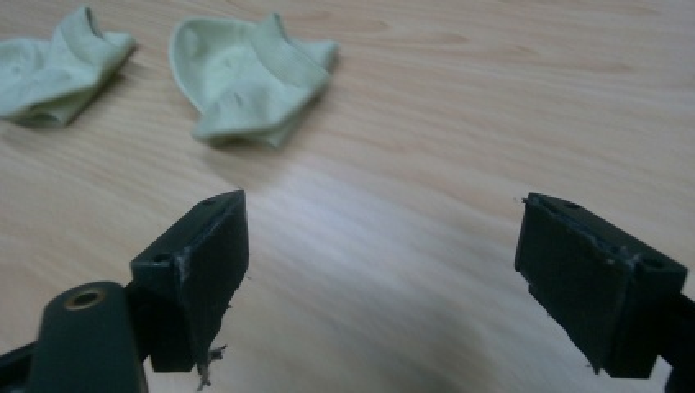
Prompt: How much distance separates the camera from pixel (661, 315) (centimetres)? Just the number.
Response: 6.3

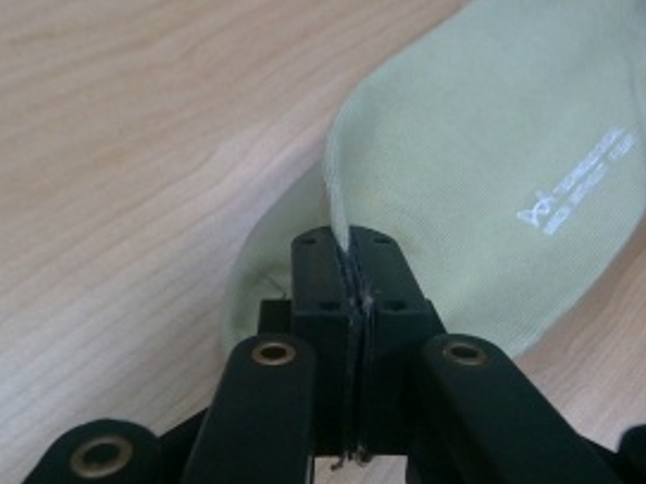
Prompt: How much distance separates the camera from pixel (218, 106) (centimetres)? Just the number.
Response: 21.3

